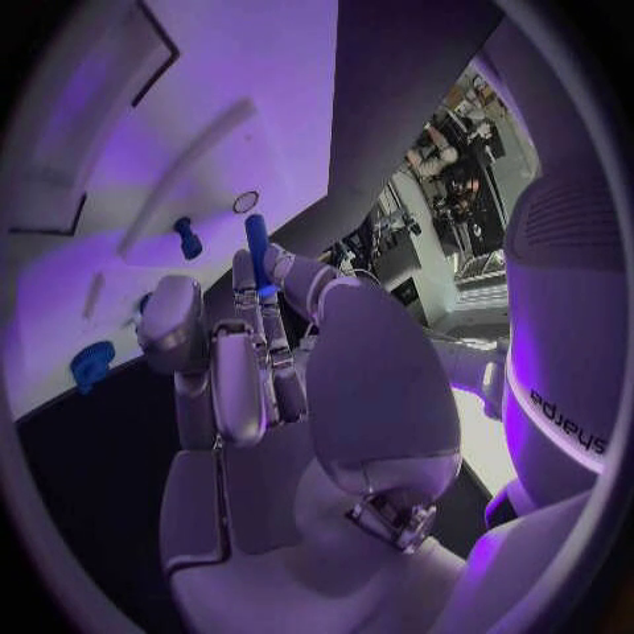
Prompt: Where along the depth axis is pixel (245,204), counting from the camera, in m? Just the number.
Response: 0.127

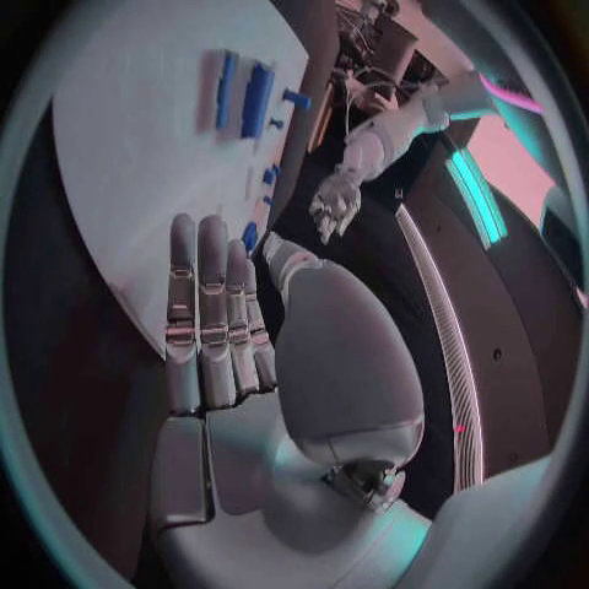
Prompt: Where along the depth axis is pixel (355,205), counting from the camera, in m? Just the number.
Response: 0.338

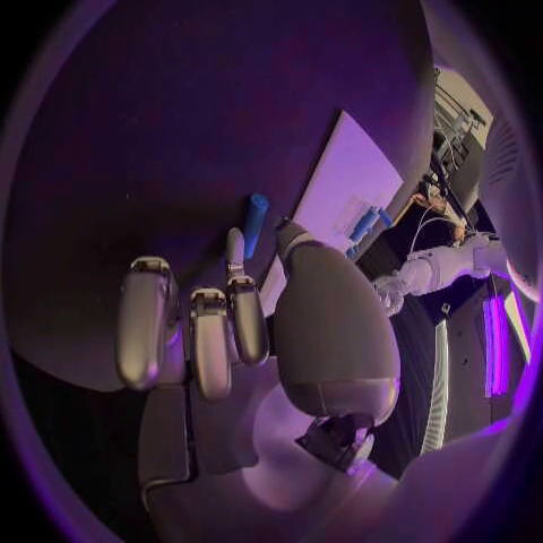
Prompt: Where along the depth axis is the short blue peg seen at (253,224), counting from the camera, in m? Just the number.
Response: 0.119

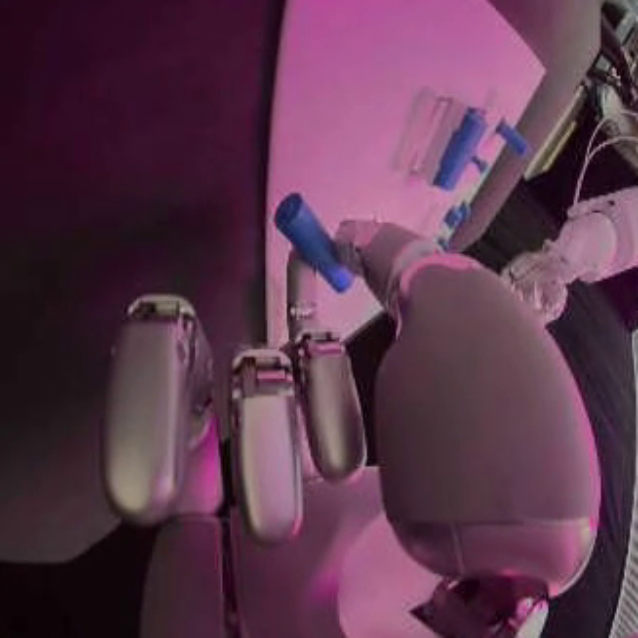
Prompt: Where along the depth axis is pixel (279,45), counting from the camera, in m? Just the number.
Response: 0.087

